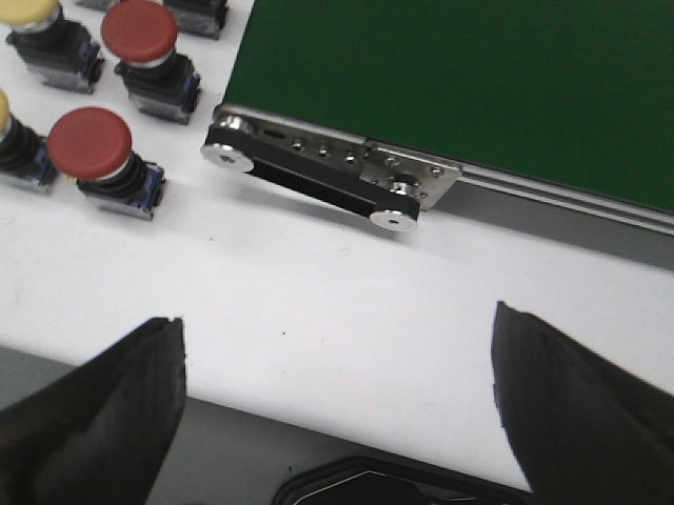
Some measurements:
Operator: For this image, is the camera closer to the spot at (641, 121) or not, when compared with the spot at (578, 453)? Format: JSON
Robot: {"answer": false}
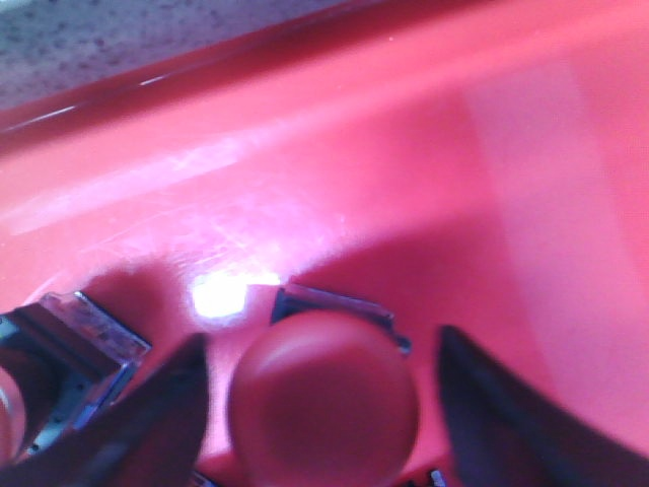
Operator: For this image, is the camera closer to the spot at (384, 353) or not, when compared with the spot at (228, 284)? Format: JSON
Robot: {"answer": true}
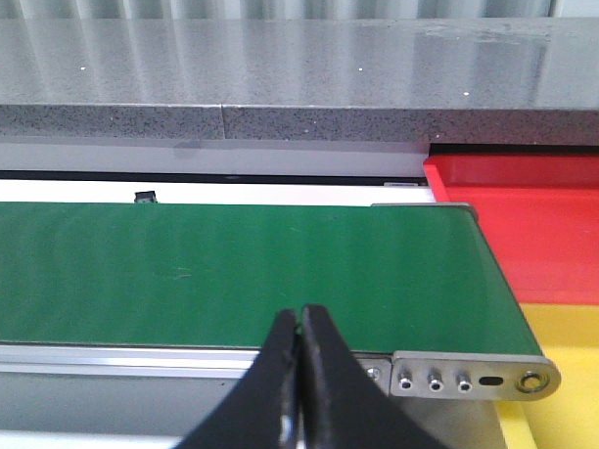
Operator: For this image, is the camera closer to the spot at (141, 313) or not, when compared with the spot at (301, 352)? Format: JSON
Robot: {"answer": false}
